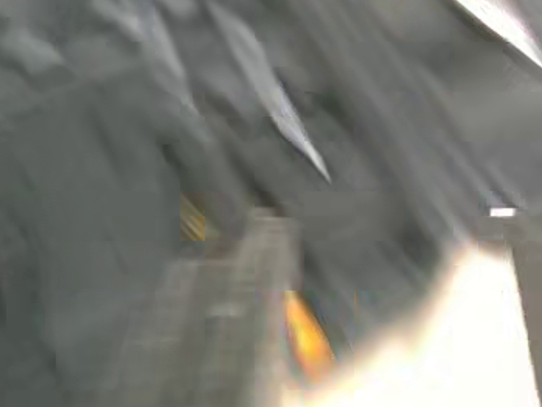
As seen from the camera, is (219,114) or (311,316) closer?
(311,316)

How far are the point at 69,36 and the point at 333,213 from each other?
0.437 feet

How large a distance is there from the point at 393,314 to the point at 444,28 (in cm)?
9.5

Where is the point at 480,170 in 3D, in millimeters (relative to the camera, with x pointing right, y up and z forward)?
(57, 9, 161)

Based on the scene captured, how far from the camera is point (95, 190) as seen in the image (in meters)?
0.191

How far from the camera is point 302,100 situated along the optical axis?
0.196 meters

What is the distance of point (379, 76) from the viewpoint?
0.600ft

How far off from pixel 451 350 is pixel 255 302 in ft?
0.328

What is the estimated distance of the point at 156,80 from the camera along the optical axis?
0.213m

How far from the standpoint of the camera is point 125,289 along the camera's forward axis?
0.172m

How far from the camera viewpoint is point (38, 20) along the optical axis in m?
0.242

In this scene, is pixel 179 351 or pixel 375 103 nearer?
pixel 179 351

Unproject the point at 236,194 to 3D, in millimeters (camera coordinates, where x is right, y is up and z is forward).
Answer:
(-9, 3, 178)

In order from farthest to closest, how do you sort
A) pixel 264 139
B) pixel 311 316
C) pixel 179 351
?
1. pixel 264 139
2. pixel 311 316
3. pixel 179 351

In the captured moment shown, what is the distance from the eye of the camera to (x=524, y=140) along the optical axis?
6.46 inches

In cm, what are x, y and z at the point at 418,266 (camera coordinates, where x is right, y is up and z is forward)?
(3.8, -1.6, 15.6)

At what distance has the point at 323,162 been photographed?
0.588ft

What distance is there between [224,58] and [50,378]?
0.111 metres

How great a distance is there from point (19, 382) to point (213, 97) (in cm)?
9.9

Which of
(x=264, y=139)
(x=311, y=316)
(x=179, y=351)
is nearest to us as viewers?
(x=179, y=351)

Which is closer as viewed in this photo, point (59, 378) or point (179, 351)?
point (179, 351)

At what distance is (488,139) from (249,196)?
7.0cm

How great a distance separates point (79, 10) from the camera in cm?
24.4
